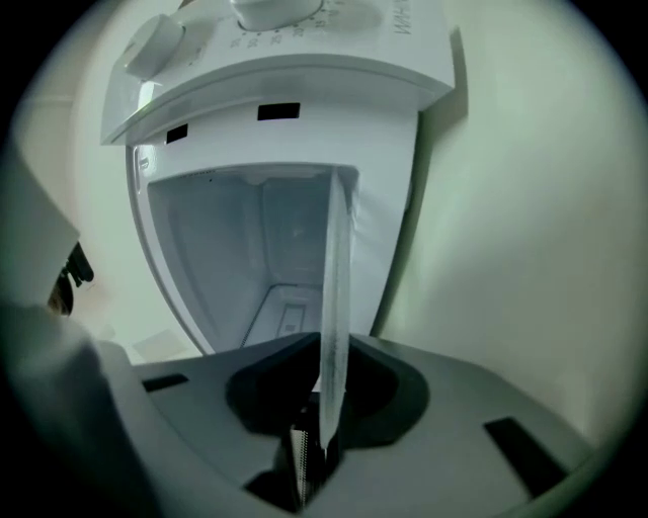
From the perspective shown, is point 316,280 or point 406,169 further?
point 316,280

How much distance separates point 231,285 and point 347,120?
0.284m

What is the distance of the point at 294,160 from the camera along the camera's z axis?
7.8 cm

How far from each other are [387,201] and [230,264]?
259mm

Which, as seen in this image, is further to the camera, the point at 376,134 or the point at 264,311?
the point at 264,311

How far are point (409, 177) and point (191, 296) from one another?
9.78 inches

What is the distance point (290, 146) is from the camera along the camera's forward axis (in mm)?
73

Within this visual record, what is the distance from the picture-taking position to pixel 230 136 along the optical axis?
0.225ft

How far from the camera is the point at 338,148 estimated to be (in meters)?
0.073

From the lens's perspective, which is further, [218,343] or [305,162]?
[218,343]

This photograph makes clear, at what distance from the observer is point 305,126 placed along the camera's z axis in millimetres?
68

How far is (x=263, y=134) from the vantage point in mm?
69

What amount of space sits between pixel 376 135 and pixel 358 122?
11 mm

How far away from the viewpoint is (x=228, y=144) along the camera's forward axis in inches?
2.79

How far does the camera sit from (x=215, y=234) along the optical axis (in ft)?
0.617

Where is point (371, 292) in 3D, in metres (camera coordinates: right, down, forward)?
(0.035, 0.028, 0.118)

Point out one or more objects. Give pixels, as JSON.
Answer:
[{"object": "turntable plate", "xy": [334, 284]}]

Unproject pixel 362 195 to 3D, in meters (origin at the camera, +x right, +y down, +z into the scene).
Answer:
(0.024, -0.042, 0.096)
